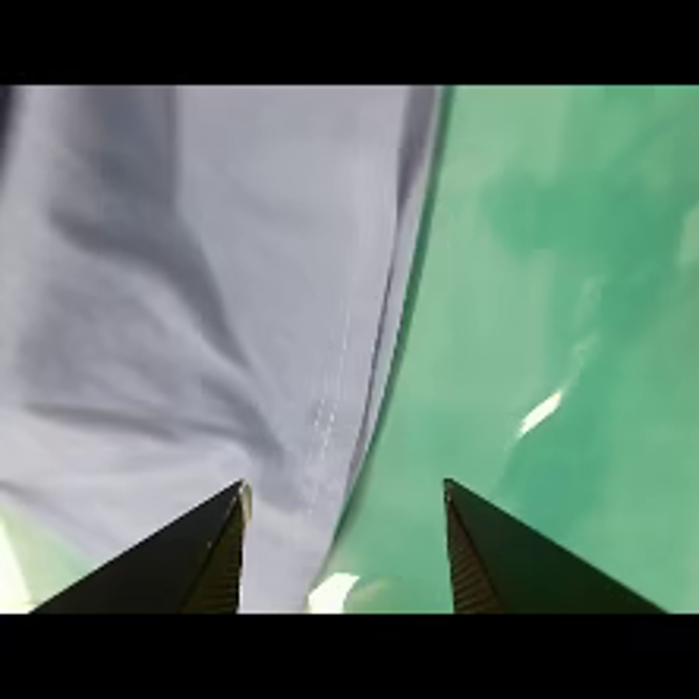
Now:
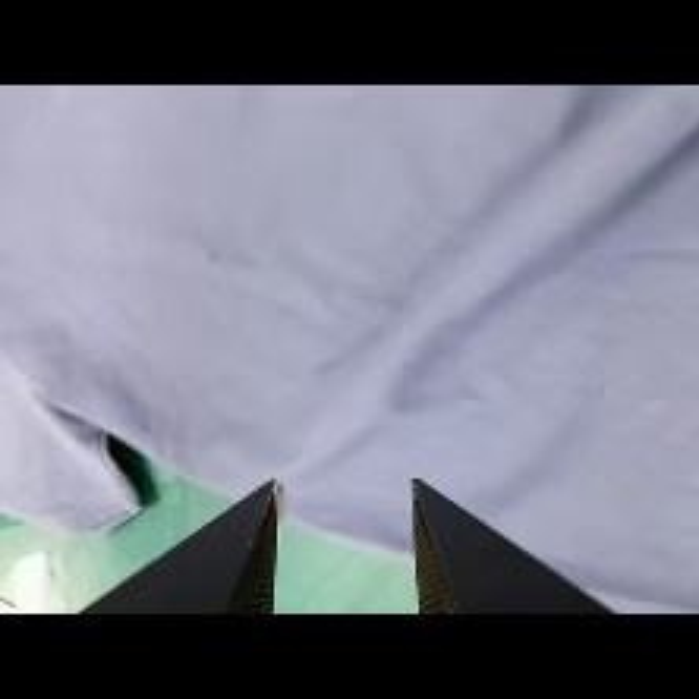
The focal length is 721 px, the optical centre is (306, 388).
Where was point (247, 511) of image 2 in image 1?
on the gripper
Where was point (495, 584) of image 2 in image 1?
on the gripper
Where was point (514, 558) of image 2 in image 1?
on the gripper
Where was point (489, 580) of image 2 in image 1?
on the gripper
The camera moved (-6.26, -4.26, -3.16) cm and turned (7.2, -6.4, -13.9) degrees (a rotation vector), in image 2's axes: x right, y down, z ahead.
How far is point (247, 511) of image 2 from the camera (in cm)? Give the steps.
In image 1: it moves with the camera, so can't triangulate
Depth ≈ 14.7 cm
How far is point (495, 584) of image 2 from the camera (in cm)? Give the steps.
In image 1: it moves with the camera, so can't triangulate
Depth ≈ 11.1 cm
